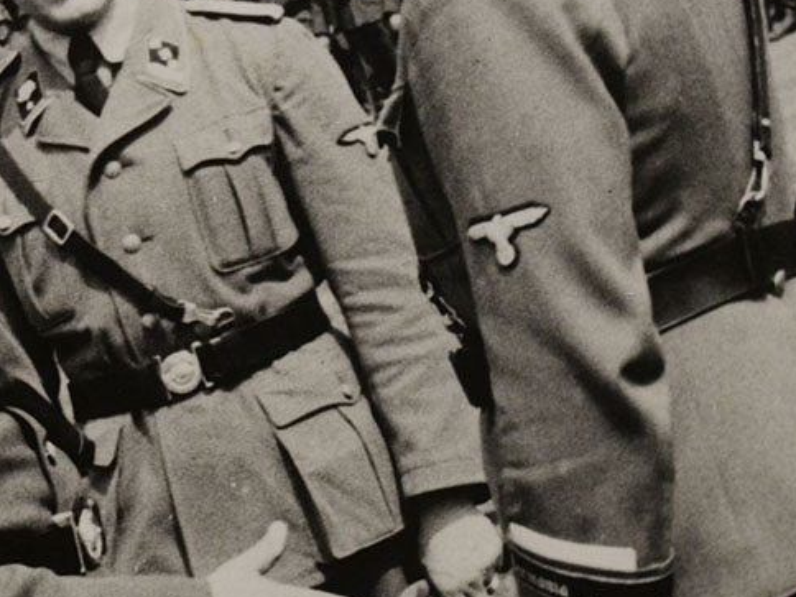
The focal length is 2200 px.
Checking: how far is the dark uniform jacket at (244, 240) from my camera right now?
(a) 1.50m
(b) 0.62m
(c) 2.33m
(d) 0.97m
Answer: (c) 2.33m
Compute the norm of the vector from the uniform sleeve at (555, 310) to the dark uniform jacket at (244, 240).
(a) 1.24m
(b) 0.71m
(c) 0.40m
Answer: (b) 0.71m
